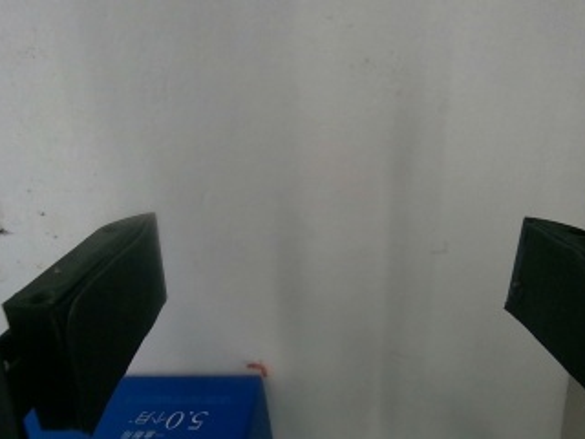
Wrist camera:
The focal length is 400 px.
> What is the Euclidean distance between the surface at [8, 165] and the box at [183, 412]? Use a full sentence.
The vector from the surface at [8, 165] to the box at [183, 412] has a length of 0.131 m.
> The surface at [434, 205] is how far from the surface at [426, 165]? Use a full sentence.
In the real scene, the surface at [426, 165] and the surface at [434, 205] are separated by 0.017 m, point to point.
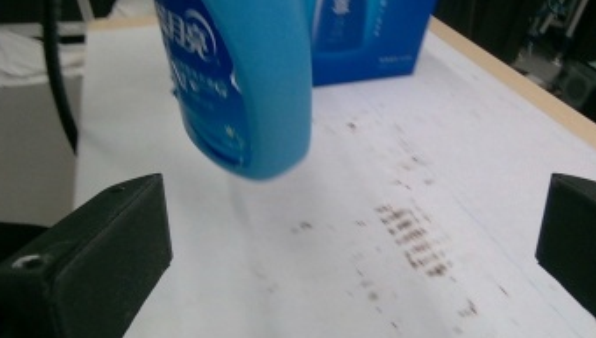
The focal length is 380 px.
> What is the Euclidean distance between the bottle at [251, 70] and the surface at [83, 83]? Use a full sentence.
The vector from the bottle at [251, 70] to the surface at [83, 83] has a length of 0.378 m.
> The surface at [72, 42] is how far from the surface at [346, 258]? Use a full sentence.
In the real scene, the surface at [346, 258] and the surface at [72, 42] are separated by 1.958 m, point to point.
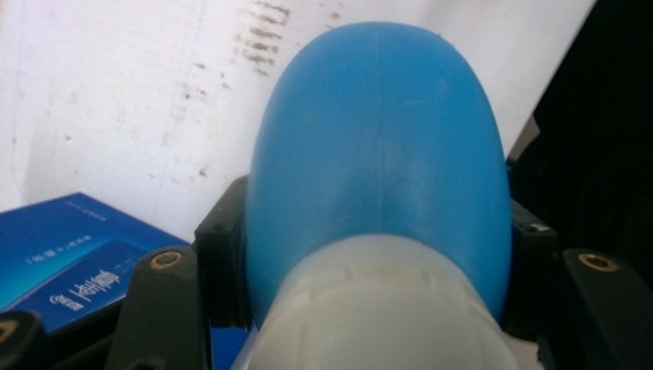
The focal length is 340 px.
> What is the Euclidean distance between the surface at [196, 173] and the blue bottle at [378, 145]? Use a full sentence.
The vector from the surface at [196, 173] to the blue bottle at [378, 145] has a length of 0.305 m.
> The surface at [25, 261] is how far from the surface at [145, 91]? Use a full sentence.
In the real scene, the surface at [145, 91] and the surface at [25, 261] are separated by 0.175 m, point to point.
